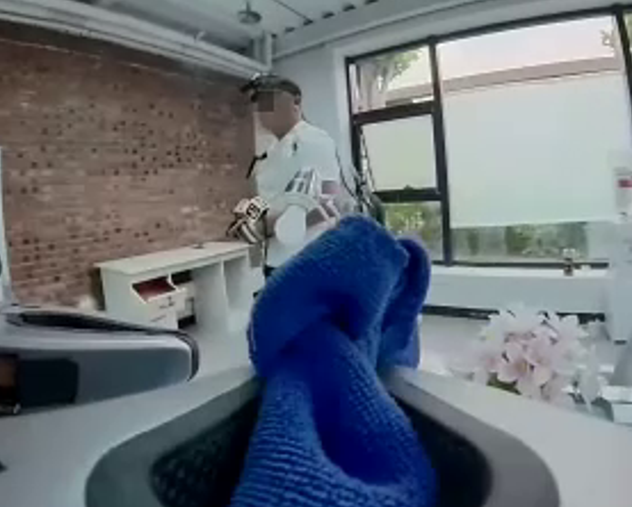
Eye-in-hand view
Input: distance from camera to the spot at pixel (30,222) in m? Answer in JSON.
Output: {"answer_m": 2.08}
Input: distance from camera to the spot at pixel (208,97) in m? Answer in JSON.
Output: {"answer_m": 3.25}
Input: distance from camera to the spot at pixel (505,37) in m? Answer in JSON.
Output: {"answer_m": 2.50}
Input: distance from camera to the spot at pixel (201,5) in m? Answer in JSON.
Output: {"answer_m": 2.57}
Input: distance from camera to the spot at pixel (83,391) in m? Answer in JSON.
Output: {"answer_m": 0.13}
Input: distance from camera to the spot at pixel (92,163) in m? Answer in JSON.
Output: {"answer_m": 2.41}
